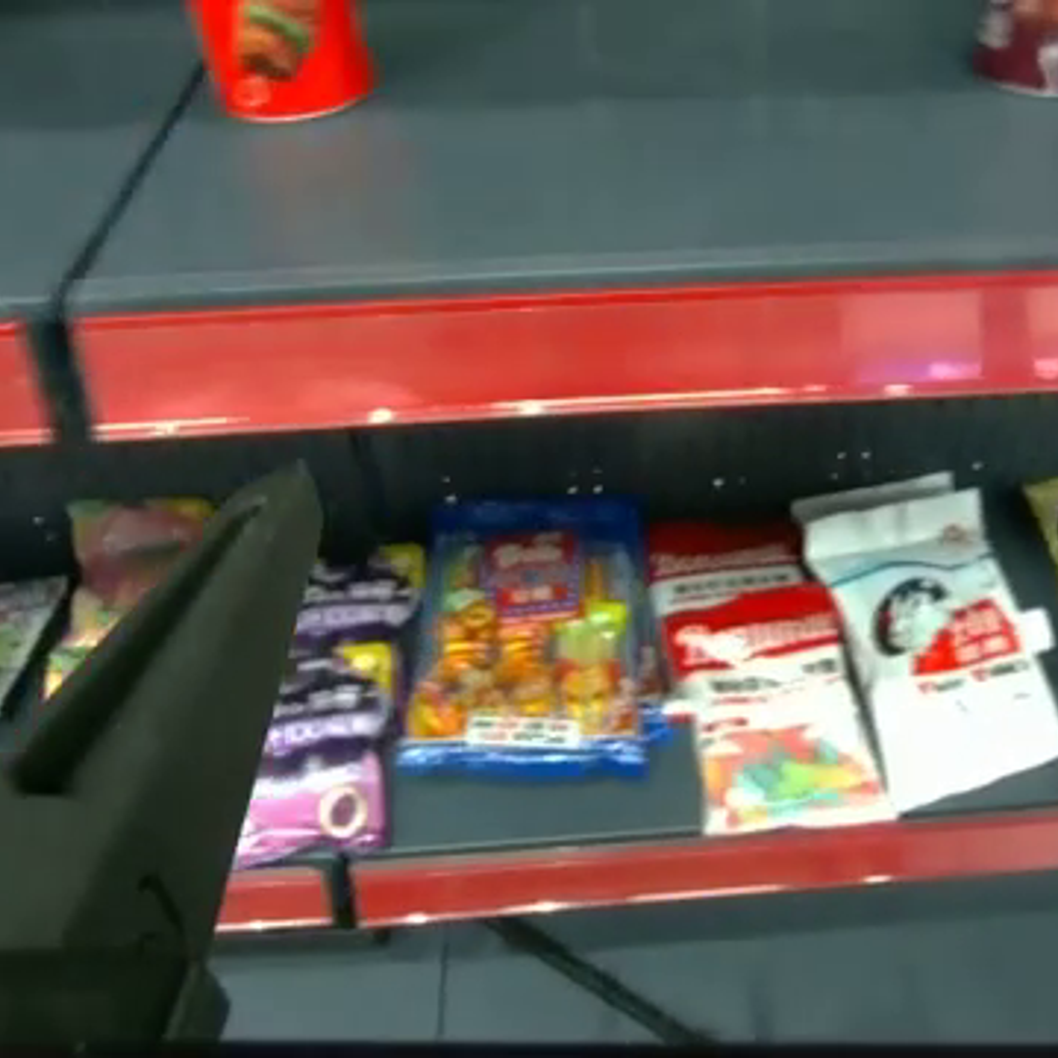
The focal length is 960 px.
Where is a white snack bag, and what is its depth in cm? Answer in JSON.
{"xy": [941, 636], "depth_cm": 66.5}
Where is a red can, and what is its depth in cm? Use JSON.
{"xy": [289, 60], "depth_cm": 38.8}
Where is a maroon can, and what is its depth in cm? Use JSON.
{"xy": [1053, 42], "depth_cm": 39.8}
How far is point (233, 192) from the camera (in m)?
0.356
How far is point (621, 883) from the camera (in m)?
0.601
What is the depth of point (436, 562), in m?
0.720
